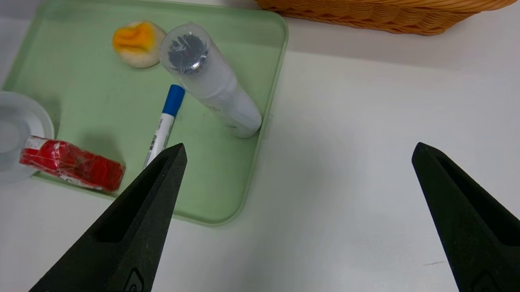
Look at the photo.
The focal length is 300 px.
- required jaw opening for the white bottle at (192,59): 3.6 centimetres
